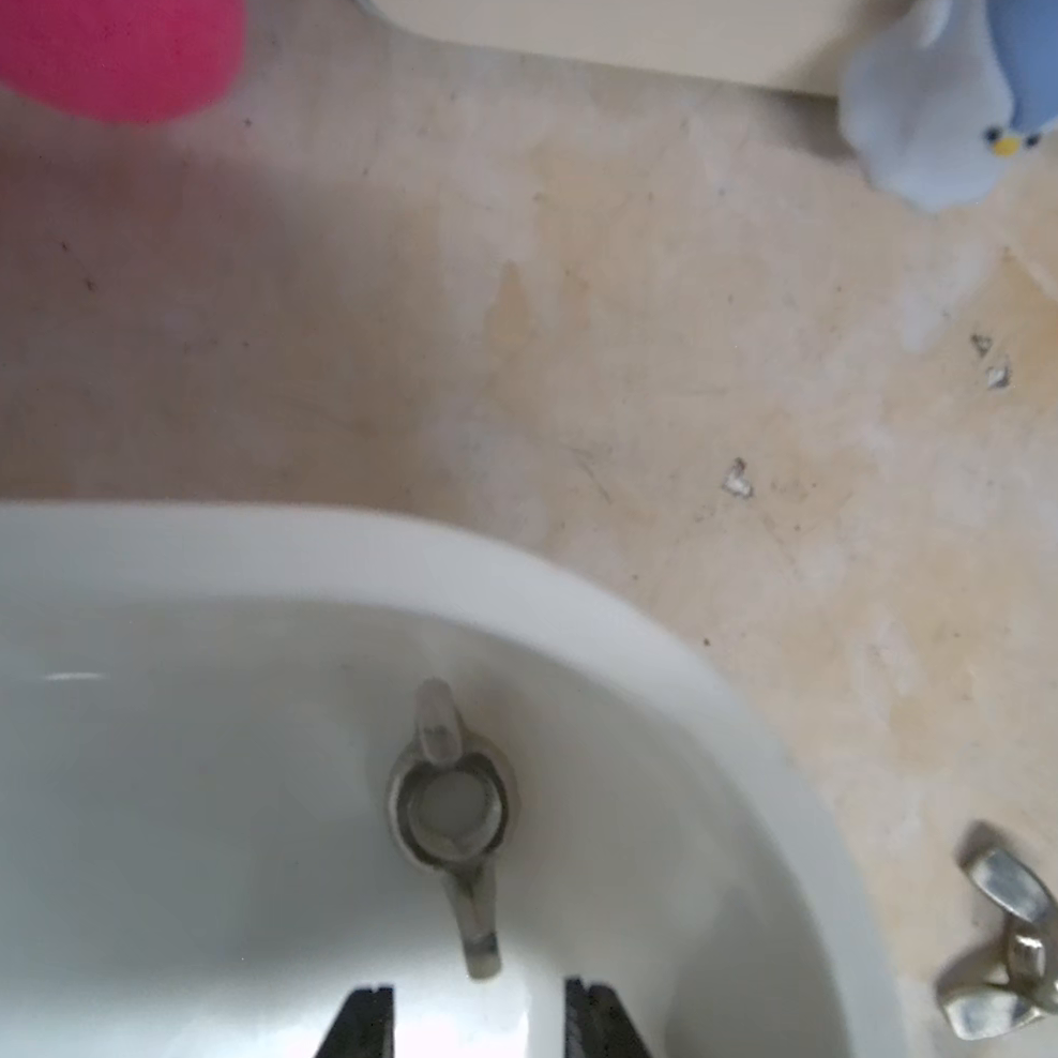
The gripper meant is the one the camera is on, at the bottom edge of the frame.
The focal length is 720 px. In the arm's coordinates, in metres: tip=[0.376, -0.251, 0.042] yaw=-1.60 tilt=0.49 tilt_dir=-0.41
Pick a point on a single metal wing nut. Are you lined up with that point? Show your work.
Single metal wing nut: pixel (452, 817)
Spot straight below the gripper: (474, 949)
Error right in the picture ≈ -0.004 m
Error up in the picture ≈ 0.021 m
Picture right, in the arm's axes = (cos(yaw), sin(yaw)) = (cos(-1.60), sin(-1.60)) = (-0.029, -1.000)
Picture up, in the arm's axes = (-sin(yaw), cos(yaw)) = (1.000, -0.029)
Move = error right · picture right + error up · picture up = -0.004 · (-0.029, -1.000) + 0.021 · (1.000, -0.029) = (0.021, 0.003) m
Goal = tip + move = (0.376, -0.251) + (0.021, 0.003) = (0.397, -0.248) m
Distance to move = √(0.021² + 0.003²) = 0.021 m
Lined up (within 0.02 m)? 0.021 ≥ 0.02, so no
